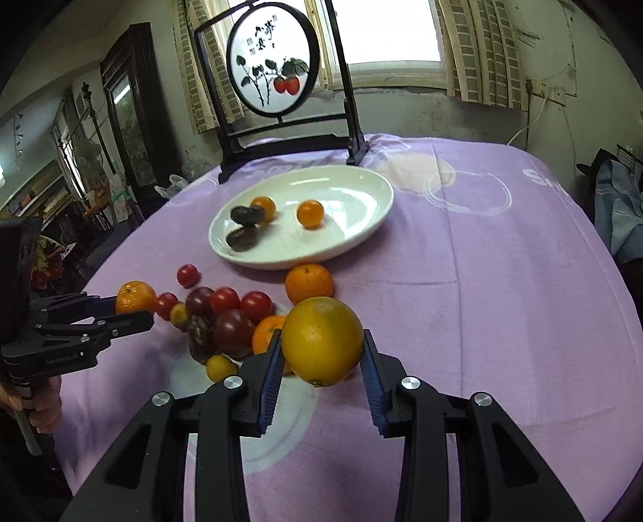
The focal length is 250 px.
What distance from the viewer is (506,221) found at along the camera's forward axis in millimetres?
257

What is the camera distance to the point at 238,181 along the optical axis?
51.4 centimetres

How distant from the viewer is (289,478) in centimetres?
12.3

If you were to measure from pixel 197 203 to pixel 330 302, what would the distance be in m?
0.49

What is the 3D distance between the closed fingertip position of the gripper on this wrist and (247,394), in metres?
0.06

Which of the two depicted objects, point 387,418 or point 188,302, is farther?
point 188,302

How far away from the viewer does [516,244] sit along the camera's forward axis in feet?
0.74

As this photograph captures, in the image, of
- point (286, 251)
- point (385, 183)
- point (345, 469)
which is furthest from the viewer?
point (385, 183)

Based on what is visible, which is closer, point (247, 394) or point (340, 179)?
point (247, 394)

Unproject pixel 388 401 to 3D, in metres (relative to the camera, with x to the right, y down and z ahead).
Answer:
(0.021, 0.041, 0.070)

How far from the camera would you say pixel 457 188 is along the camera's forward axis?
328 millimetres

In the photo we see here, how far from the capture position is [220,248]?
0.28m

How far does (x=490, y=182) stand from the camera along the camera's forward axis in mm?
324

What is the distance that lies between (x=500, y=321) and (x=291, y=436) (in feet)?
0.64

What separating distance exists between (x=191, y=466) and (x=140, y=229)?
0.53m

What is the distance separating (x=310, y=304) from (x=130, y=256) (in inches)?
18.68

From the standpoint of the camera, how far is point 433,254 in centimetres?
25.0

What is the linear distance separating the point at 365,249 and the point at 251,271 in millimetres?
135

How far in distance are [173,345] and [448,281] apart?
0.29 m

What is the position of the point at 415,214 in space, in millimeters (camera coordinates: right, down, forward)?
(123, -78, 307)

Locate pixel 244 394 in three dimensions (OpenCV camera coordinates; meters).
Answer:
(-0.026, 0.040, 0.073)

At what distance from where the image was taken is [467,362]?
0.16 m

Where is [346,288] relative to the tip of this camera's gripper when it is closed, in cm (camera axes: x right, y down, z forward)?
(2.2, -2.1, 11.1)

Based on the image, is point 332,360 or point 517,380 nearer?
point 332,360

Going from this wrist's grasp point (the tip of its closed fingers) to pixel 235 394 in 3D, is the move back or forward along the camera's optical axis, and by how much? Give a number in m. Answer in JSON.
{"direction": "back", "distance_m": 0.060}

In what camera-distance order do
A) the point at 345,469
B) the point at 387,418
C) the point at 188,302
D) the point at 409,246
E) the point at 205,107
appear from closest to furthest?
the point at 387,418
the point at 345,469
the point at 188,302
the point at 409,246
the point at 205,107

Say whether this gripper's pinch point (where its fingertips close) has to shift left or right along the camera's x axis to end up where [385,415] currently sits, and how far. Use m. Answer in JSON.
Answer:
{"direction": "right", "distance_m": 0.018}
